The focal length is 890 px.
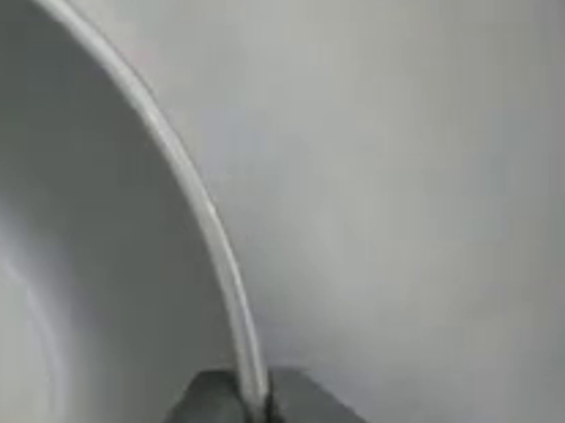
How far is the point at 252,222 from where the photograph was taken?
19.8 centimetres

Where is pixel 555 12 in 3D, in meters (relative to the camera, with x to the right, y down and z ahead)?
(0.060, -0.045, 0.211)

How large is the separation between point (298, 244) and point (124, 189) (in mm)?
71

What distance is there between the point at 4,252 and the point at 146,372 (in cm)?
3.6

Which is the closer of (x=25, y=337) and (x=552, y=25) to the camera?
(x=25, y=337)

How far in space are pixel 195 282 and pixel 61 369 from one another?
0.044 metres

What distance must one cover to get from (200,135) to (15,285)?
61 millimetres

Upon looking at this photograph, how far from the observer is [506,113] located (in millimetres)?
207

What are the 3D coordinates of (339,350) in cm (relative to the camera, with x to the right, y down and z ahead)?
(1.2, 3.1, 19.6)

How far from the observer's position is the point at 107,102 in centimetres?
12.3

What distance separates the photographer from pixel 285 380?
101 millimetres

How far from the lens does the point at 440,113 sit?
0.206 meters

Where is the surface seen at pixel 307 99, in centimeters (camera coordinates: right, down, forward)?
(0.5, -2.5, 20.3)

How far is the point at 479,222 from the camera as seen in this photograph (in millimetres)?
203

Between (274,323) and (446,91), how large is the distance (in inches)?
2.56

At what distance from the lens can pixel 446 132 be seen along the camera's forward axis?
0.205 metres

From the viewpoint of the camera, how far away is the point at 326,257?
19.9 centimetres

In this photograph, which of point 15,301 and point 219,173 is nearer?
point 15,301

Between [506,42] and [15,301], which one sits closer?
[15,301]

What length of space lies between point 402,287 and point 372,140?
0.034 m

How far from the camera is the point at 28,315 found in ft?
0.510
